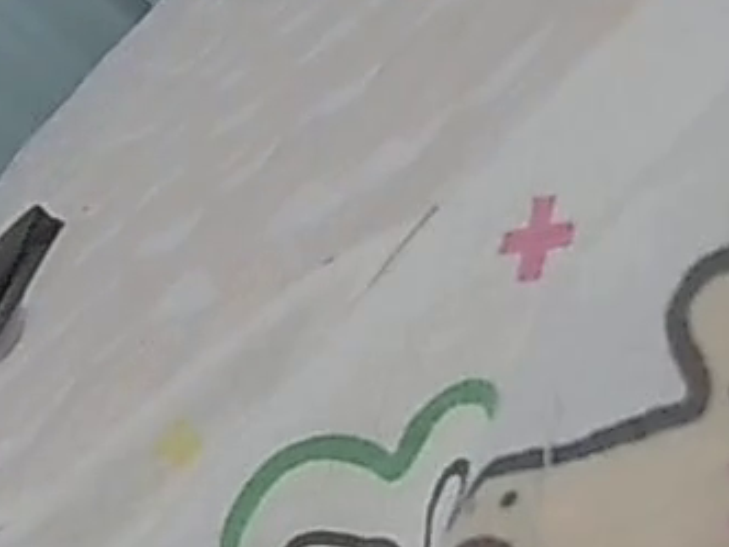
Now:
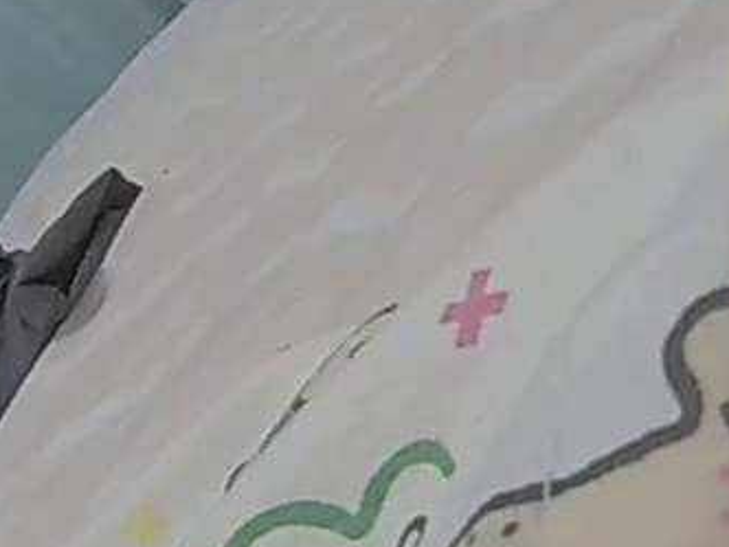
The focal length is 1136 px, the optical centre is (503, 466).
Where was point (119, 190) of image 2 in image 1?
[42, 227]
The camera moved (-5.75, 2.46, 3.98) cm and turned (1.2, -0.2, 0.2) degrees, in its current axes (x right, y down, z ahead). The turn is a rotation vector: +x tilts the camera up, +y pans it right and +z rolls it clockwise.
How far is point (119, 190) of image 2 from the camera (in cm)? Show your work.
In image 1: (42, 227)
Lens distortion: too large to triangulate
Depth by eye ≈ 60.3 cm
